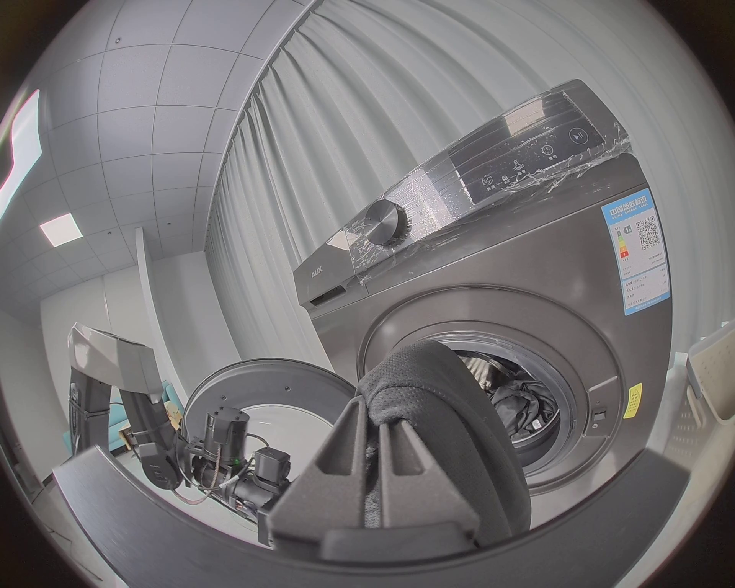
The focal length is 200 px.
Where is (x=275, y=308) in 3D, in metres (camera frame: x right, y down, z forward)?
(-0.829, 0.137, 1.678)

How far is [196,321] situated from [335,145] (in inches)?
157.72

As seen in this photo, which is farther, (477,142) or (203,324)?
(203,324)

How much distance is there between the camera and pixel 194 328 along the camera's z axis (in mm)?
2969

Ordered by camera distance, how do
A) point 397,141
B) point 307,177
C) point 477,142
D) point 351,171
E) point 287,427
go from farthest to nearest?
point 307,177 > point 351,171 > point 397,141 > point 287,427 > point 477,142

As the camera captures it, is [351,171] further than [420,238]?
Yes

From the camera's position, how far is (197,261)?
11.052 feet

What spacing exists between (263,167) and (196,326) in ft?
11.09

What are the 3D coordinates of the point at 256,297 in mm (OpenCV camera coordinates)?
(-1180, 44, 1929)

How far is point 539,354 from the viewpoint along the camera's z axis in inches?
7.29

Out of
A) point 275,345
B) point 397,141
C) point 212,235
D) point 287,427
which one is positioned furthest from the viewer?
point 212,235

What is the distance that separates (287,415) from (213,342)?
13.140 ft

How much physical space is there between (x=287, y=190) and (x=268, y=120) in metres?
0.73

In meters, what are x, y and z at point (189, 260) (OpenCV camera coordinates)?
(-3.752, -0.675, 3.249)

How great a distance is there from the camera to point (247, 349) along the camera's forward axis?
109.80 inches

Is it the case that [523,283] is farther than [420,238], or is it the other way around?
[420,238]

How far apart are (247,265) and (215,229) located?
5.260 ft

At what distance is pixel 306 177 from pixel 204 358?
3.76m

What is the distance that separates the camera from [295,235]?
119.9 cm

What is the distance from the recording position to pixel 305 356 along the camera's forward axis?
1.56m

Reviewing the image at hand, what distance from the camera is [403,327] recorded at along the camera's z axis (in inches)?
11.96

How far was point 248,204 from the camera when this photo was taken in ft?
5.28

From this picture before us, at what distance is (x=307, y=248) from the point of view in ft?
3.95
